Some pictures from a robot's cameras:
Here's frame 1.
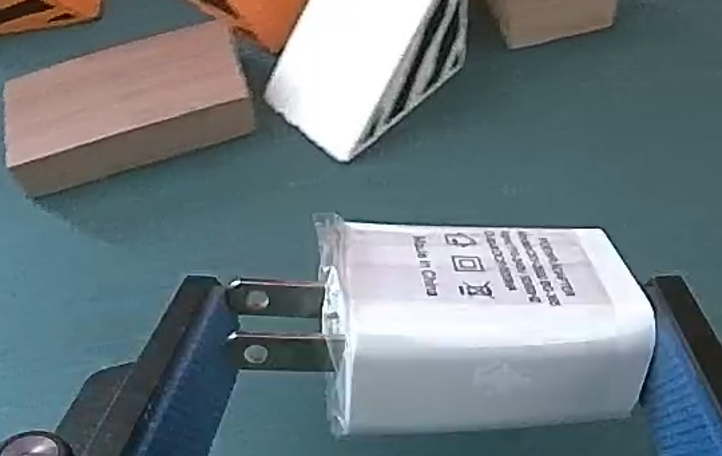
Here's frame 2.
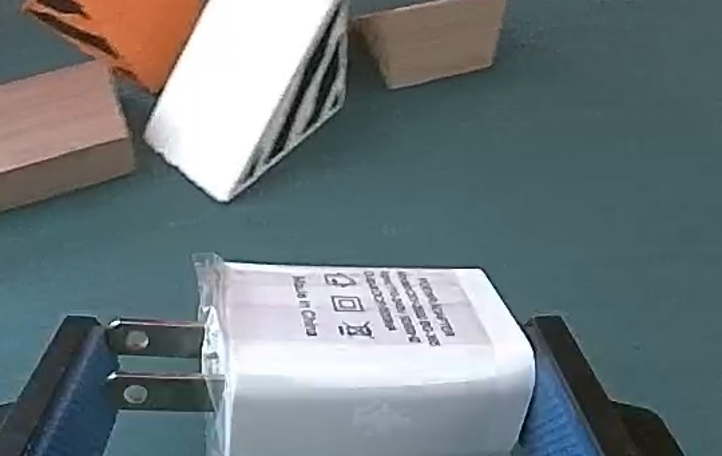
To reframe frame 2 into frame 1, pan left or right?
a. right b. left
b
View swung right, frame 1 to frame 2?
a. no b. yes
b
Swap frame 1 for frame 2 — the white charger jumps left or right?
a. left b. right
a
